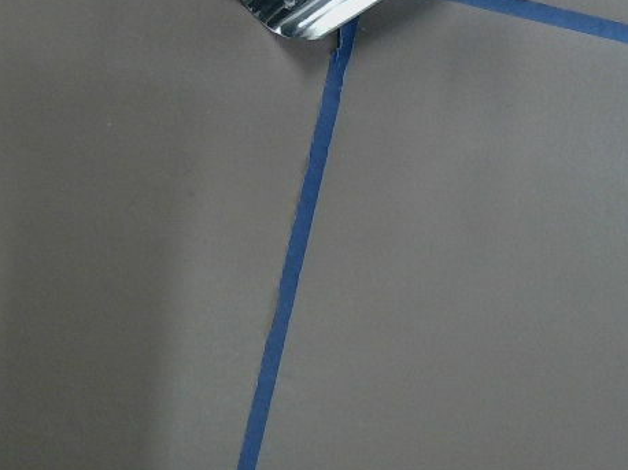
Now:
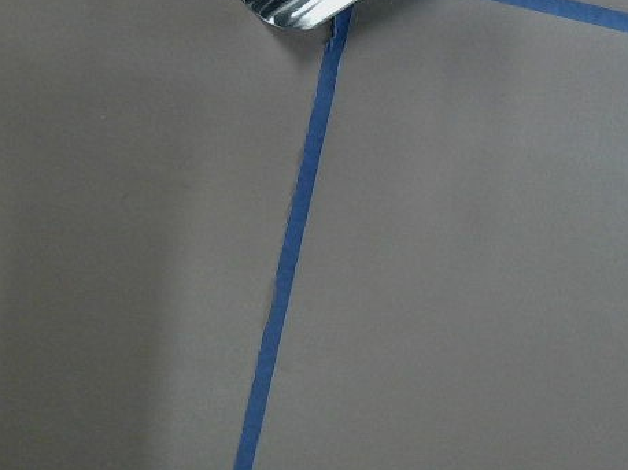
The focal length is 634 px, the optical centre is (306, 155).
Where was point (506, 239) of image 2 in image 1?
[509, 249]
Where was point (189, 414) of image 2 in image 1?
[192, 421]
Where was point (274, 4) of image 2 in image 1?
[281, 14]
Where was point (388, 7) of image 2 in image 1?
[394, 18]
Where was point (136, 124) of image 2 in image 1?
[142, 131]
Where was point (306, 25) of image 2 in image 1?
[313, 35]
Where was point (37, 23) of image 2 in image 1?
[45, 31]
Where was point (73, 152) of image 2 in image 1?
[79, 159]
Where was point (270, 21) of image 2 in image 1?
[277, 31]
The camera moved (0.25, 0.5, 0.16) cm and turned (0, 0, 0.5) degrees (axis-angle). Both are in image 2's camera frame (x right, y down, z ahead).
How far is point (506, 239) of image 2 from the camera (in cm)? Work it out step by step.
Match in image 1: (509, 249)
Lens distortion: small
Corrected for the turn = (509, 249) rotated by (0, 0, -0.5) degrees = (510, 247)
Shift in y = 247 - 239 = 8 px, too small to triangulate
Estimated depth ≈ 35.5 cm
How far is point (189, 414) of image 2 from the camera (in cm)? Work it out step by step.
Match in image 1: (192, 421)
Lens distortion: small
Corrected for the turn = (192, 421) rotated by (0, 0, -0.5) degrees = (194, 422)
Shift in y = 422 - 414 = 8 px, too small to triangulate
Estimated depth ≈ 35.1 cm
